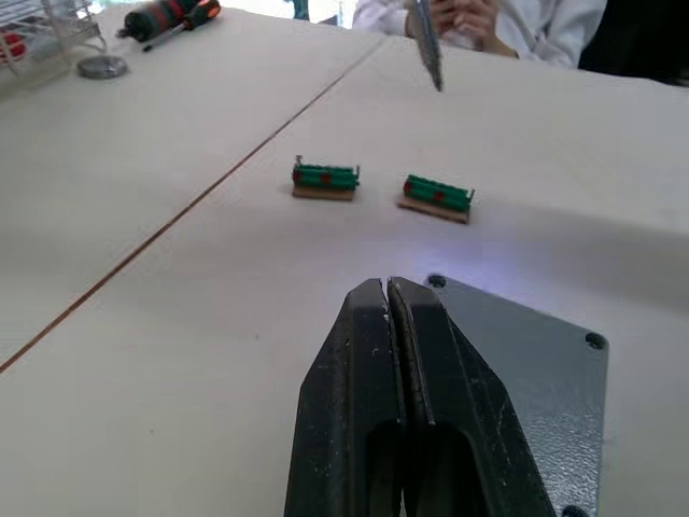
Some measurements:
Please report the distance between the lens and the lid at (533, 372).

It's roughly 14.8 cm from the lens.

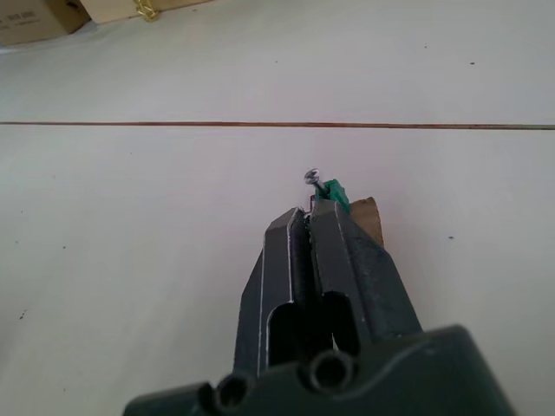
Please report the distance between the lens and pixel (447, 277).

It's roughly 9.9 cm from the lens.

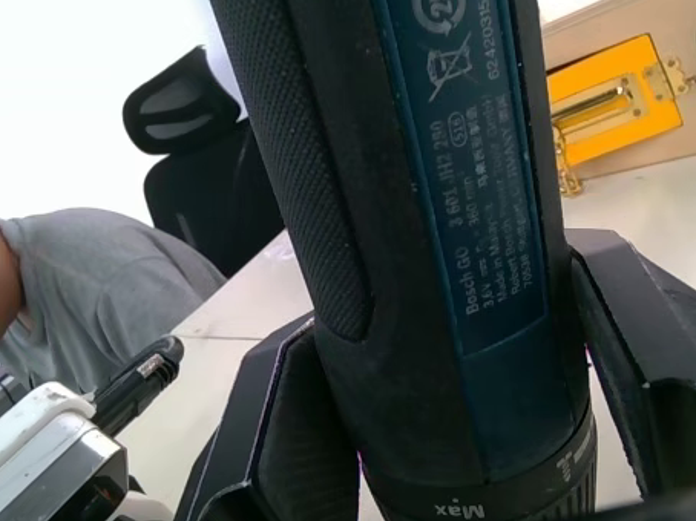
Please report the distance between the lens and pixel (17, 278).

It's roughly 99.2 cm from the lens.

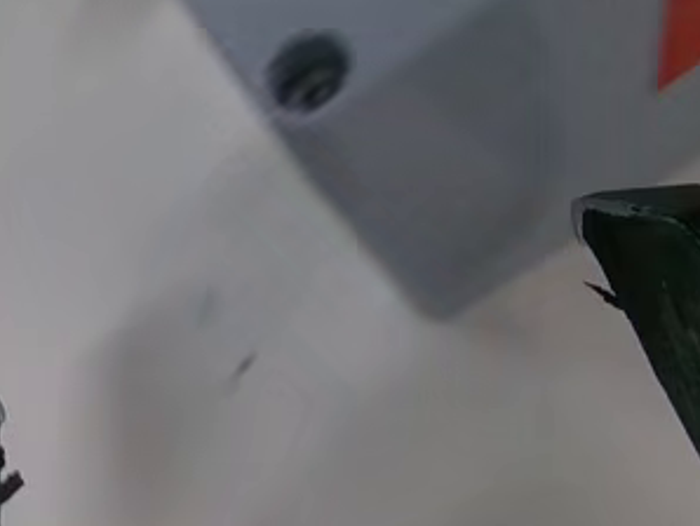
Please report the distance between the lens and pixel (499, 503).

It's roughly 11.2 cm from the lens.

